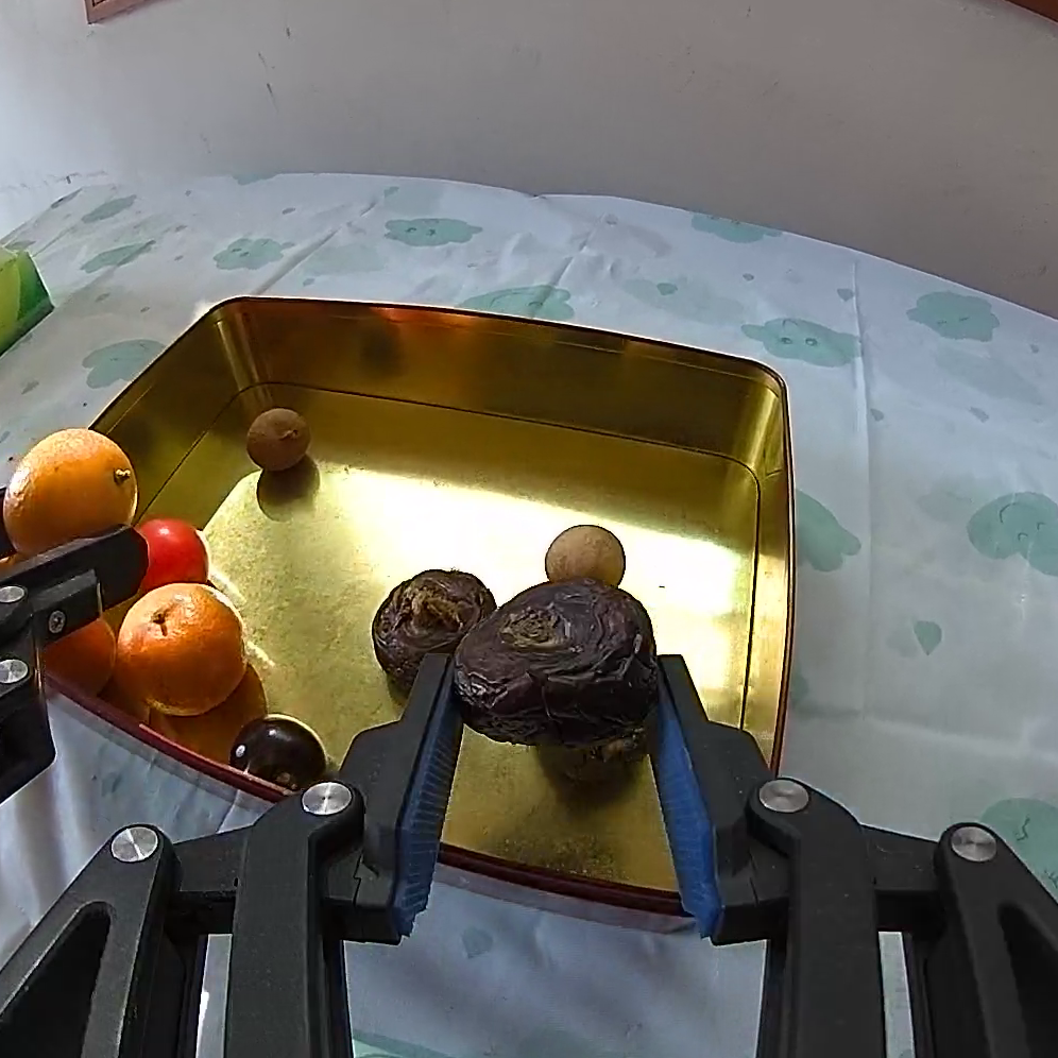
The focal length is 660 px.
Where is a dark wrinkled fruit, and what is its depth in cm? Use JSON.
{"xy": [564, 665], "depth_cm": 10.6}
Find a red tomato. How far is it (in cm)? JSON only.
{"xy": [174, 545], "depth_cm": 19.2}
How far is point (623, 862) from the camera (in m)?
0.156
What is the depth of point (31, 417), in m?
0.282
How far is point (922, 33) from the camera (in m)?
0.346
